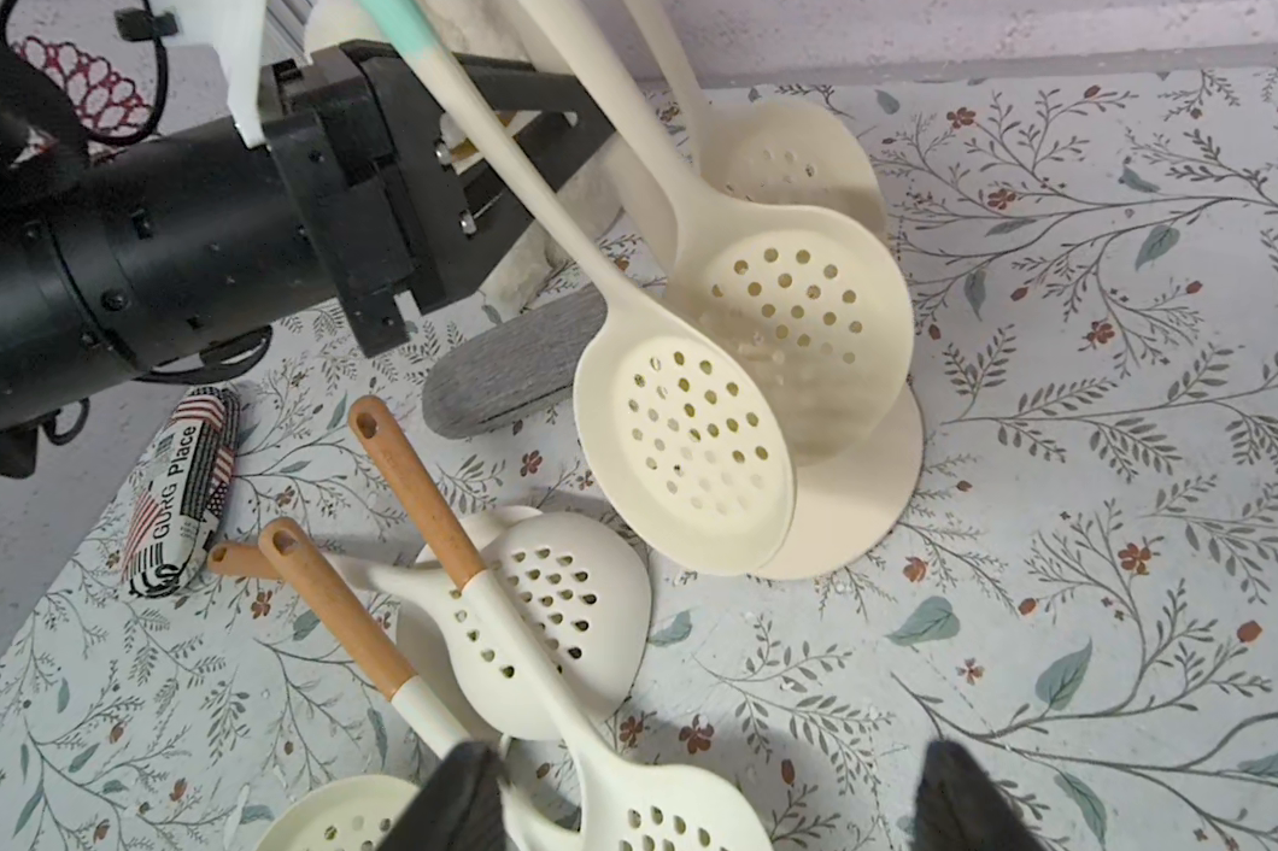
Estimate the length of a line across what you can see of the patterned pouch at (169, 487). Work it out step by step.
Actual span ~ 6.8 cm
Edge pixels: (137, 477), (223, 504)
Span in the image = sqrt((223 - 137)**2 + (504 - 477)**2) = 90 px
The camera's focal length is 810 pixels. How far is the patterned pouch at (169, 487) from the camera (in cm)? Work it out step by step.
Depth = focal length * actual span / span in the image = 810 * 6.8 / 90 = 61.2 cm
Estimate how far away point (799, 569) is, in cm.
42.0
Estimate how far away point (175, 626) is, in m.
0.567
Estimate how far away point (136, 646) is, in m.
0.571
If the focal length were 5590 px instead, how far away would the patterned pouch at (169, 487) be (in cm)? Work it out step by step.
Depth = focal length * actual span / span in the image = 5590 * 6.8 / 90 = 422.4 cm
